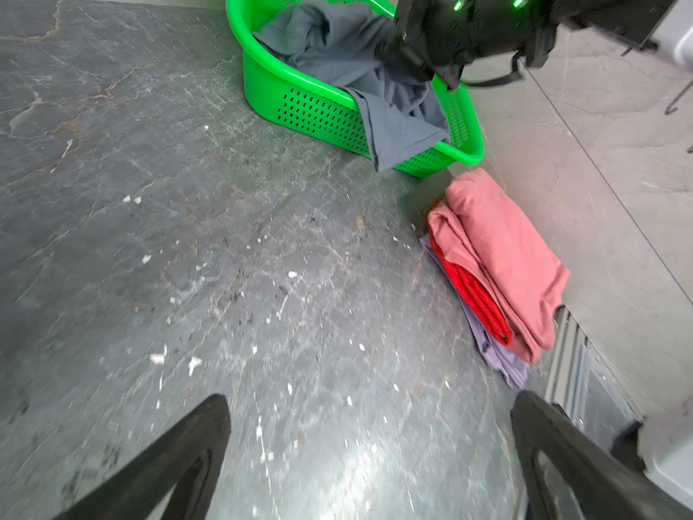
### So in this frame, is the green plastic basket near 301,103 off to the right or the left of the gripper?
left

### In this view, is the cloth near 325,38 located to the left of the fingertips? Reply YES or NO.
YES.

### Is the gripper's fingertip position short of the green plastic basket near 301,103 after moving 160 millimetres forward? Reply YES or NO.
YES.

